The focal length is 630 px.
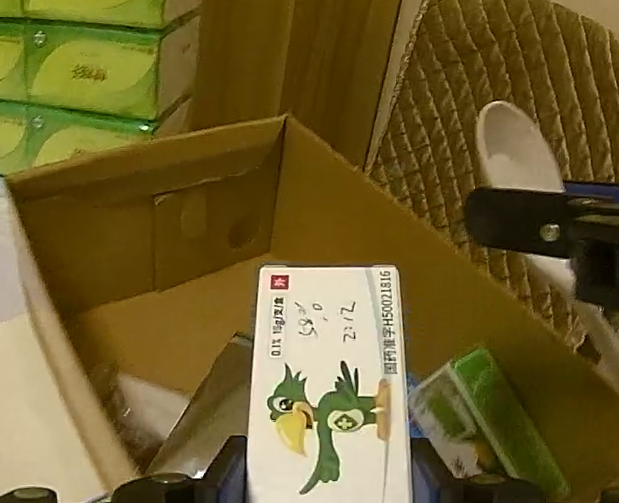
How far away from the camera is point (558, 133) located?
2.258 ft

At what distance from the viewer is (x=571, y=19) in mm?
652

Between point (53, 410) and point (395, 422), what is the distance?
309 millimetres

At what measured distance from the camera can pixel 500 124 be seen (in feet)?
0.69

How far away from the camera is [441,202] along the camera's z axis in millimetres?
849

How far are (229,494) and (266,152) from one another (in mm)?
364

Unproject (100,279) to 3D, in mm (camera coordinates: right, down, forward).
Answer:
(-152, 18, 442)

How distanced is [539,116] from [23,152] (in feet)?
1.86

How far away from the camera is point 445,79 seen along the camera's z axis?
79.7cm

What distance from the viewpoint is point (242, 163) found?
452mm

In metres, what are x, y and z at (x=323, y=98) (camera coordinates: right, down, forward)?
(0.020, -0.228, 0.923)

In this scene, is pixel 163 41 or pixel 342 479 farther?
pixel 163 41

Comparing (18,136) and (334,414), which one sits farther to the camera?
(18,136)

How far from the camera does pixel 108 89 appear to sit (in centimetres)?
50.7

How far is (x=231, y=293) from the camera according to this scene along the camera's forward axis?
491mm

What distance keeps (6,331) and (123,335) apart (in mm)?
90

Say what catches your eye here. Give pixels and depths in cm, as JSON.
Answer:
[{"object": "part-filled cardboard box", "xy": [207, 231], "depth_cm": 47.4}, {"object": "medicine box", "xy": [329, 426], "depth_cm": 14.2}]

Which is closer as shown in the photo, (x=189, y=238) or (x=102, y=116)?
(x=189, y=238)
